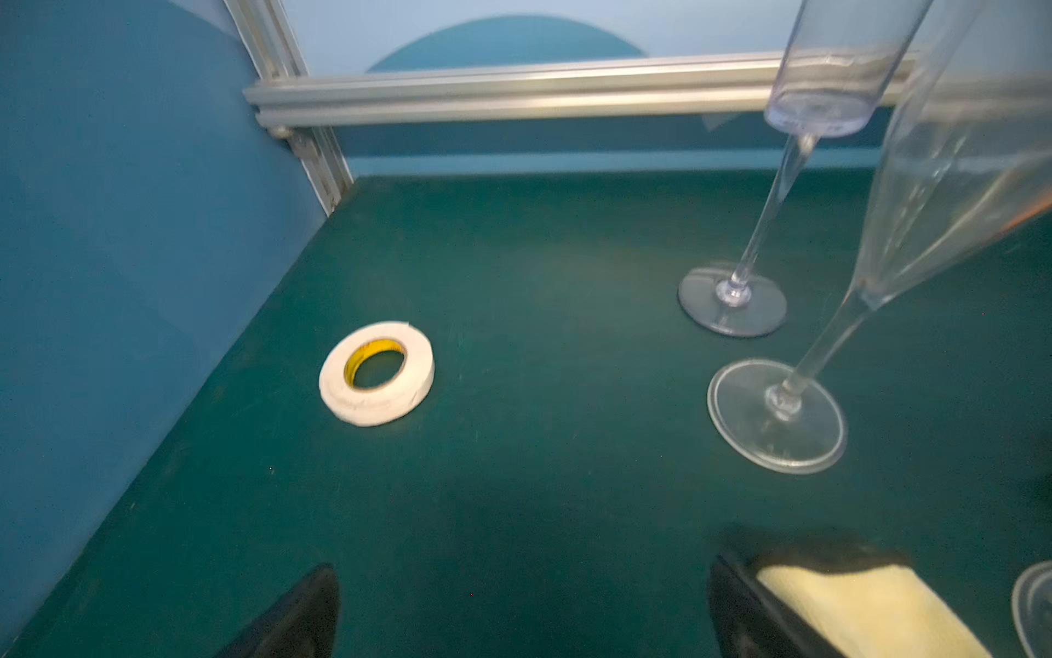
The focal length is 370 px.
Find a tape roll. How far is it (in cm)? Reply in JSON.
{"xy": [367, 407], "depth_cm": 22.5}
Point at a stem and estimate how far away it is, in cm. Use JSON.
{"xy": [732, 291], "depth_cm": 26.4}
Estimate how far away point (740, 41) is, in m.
0.316
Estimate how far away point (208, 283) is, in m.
0.314
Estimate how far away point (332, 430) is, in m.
0.226
